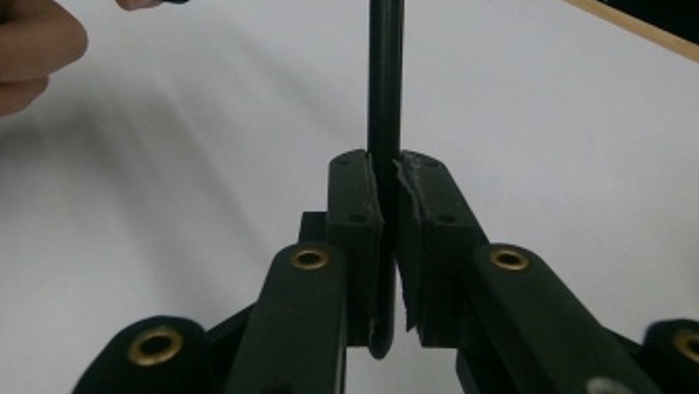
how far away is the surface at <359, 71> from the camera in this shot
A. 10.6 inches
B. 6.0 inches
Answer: A. 10.6 inches
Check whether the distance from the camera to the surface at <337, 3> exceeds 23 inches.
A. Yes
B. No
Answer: B. No
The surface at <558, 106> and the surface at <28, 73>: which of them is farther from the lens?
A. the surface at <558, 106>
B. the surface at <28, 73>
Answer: A. the surface at <558, 106>
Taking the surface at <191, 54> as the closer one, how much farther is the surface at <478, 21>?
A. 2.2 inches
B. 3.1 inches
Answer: B. 3.1 inches
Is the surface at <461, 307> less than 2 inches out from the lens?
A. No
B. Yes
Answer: A. No
